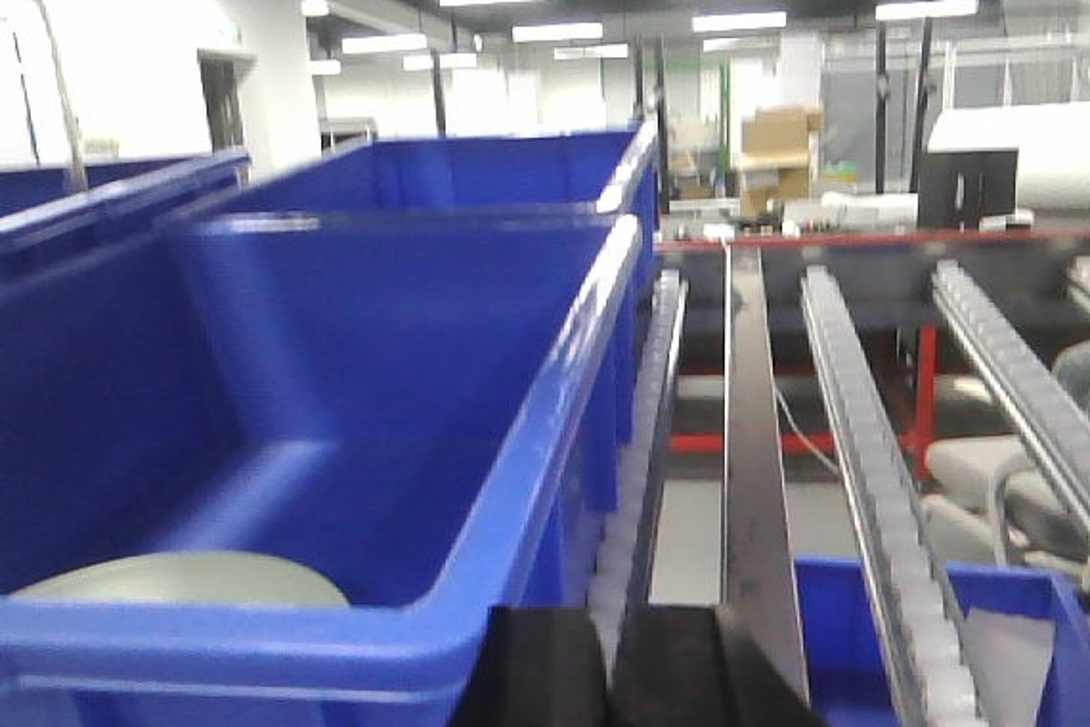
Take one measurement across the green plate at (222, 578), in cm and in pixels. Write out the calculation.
Physical size ≈ 14.1 cm
Endpoints: (62, 574), (332, 581)
Apparent size = sqrt((332 - 62)^2 + (581 - 574)^2) = 270 px
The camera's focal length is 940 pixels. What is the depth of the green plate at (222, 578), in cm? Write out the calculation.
Distance = focal length * physical size / apparent size = 940 * 14.1 / 270 = 49.1 cm
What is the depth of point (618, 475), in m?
0.66
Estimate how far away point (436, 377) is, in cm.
69.9
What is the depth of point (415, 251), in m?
0.67
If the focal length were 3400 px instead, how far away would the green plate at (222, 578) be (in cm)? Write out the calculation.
Distance = focal length * physical size / apparent size = 3400 * 14.1 / 270 = 177.6 cm
